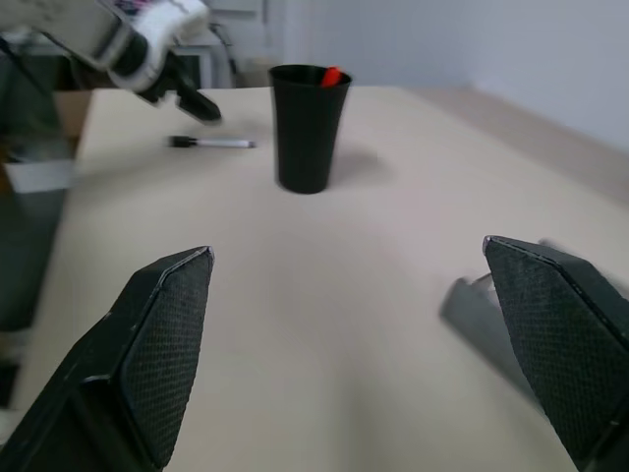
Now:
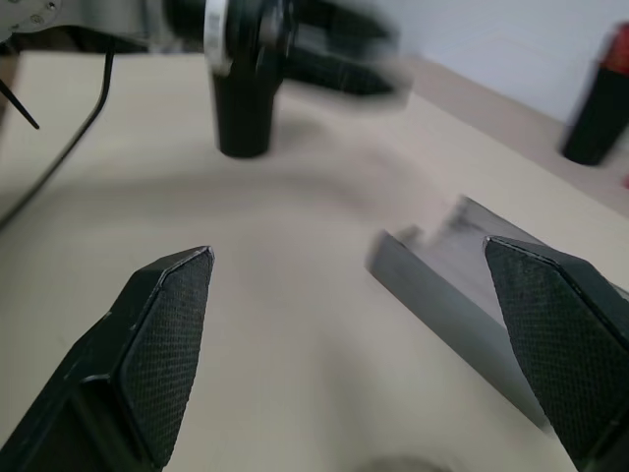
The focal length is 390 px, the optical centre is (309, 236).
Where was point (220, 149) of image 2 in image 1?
[279, 182]
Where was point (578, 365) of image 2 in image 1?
on the gripper
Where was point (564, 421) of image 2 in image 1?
on the gripper
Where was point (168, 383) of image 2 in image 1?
on the gripper
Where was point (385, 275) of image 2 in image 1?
[458, 323]
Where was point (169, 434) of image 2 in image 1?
on the gripper
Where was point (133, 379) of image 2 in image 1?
on the gripper
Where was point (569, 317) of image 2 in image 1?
on the gripper
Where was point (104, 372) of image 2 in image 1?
on the gripper
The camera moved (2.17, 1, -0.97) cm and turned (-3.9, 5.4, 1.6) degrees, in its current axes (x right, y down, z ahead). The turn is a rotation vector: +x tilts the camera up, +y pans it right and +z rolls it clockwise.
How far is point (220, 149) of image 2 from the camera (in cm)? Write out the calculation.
Match in image 1: (279, 182)
Lens distortion: small
With the camera's turn undone = (279, 182) rotated by (3.9, -5.4, -1.6) degrees = (239, 155)
Disparity in x = 239 - 220 = 19 px
Pixels from centre = 239 - 309 = -70 px
Depth = (focal length * move right - pixels from centre * move ahead) / disparity = (390 * 2.17 - (-70) * (-0.97)) / 19 = (846.3 - 67.9) / 19 = 778.4 / 19 = 41.0 cm
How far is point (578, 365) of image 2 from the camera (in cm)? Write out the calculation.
Match in image 1: it moves with the camera, so can't triangulate
Depth: about 6.6 cm
